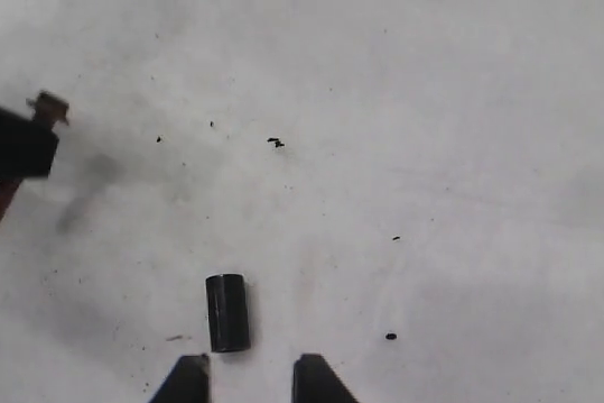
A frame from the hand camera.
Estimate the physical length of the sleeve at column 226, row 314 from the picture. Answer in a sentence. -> The real-world length of the sleeve at column 226, row 314 comes to approximately 1.4 inches.
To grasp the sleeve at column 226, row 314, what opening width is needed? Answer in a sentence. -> From the image, the width of the sleeve at column 226, row 314 is estimated at 0.7 inches.
